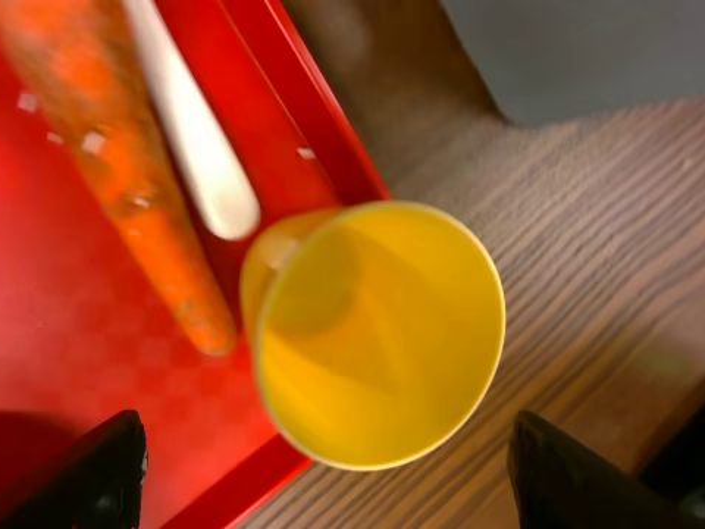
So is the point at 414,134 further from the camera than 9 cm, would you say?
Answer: Yes
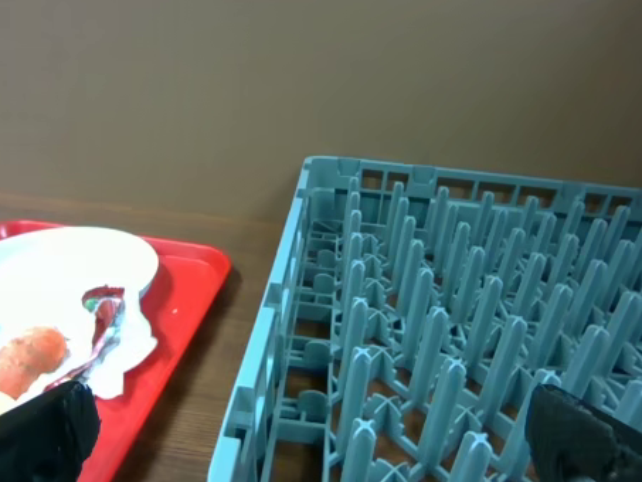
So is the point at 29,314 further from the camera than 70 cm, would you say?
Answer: No
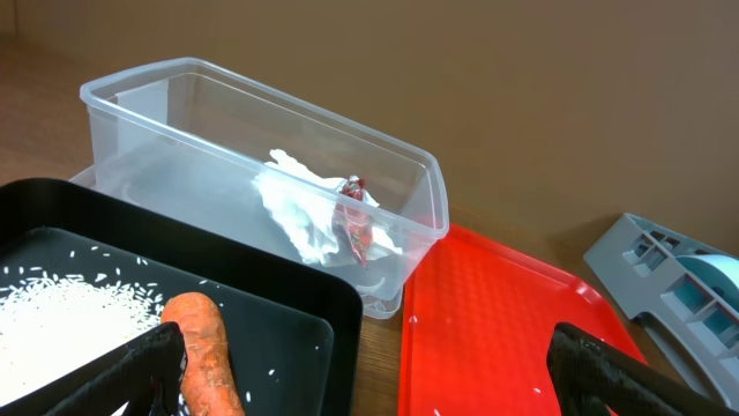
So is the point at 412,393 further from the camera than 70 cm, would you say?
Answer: No
